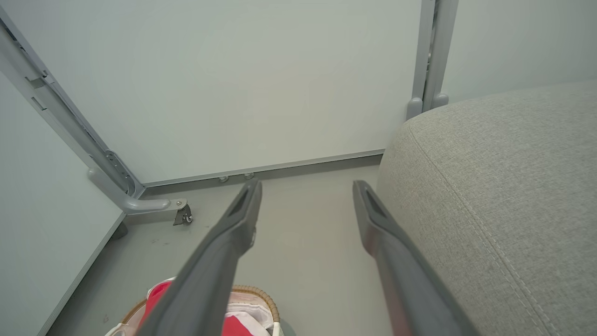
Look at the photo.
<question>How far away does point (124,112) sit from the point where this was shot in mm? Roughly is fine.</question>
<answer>654</answer>
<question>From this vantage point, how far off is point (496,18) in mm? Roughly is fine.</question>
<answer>500</answer>
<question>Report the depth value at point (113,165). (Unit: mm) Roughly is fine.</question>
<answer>753</answer>
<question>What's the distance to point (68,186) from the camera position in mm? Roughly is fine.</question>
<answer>570</answer>
